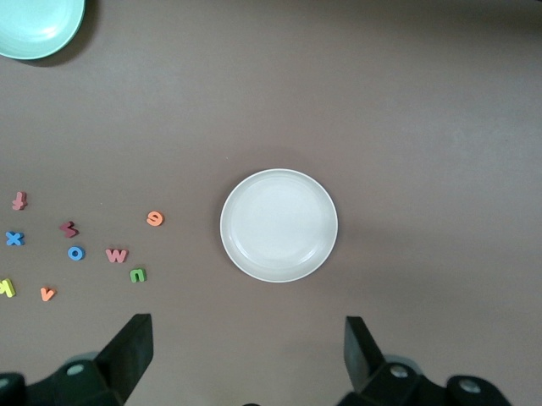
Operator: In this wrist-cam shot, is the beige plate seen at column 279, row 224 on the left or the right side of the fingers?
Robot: right
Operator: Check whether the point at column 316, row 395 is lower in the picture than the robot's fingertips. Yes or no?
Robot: Yes.
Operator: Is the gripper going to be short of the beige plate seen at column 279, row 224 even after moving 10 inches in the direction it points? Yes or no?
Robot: Yes.
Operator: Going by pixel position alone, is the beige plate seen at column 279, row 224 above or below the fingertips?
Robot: Above.
